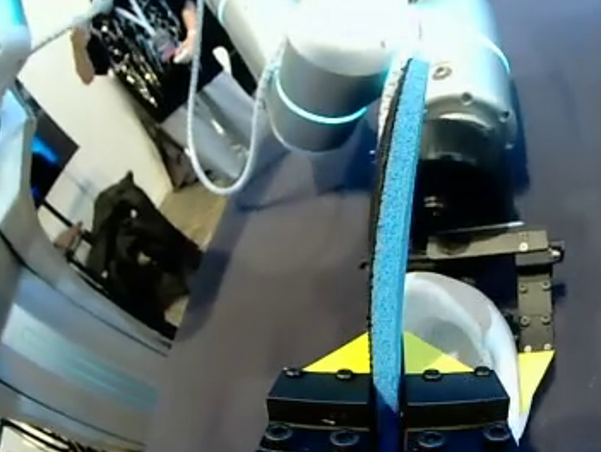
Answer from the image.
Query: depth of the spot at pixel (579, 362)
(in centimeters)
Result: About 17 cm.
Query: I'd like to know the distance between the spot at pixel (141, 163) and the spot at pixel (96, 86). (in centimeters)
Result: About 80 cm.
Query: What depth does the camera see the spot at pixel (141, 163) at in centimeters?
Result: About 297 cm.
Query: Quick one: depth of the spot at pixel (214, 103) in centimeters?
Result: About 155 cm.
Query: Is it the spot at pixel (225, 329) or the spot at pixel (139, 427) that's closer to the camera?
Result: The spot at pixel (225, 329).
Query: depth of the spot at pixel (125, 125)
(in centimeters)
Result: About 283 cm.
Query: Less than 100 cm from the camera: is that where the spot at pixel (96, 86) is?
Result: No.
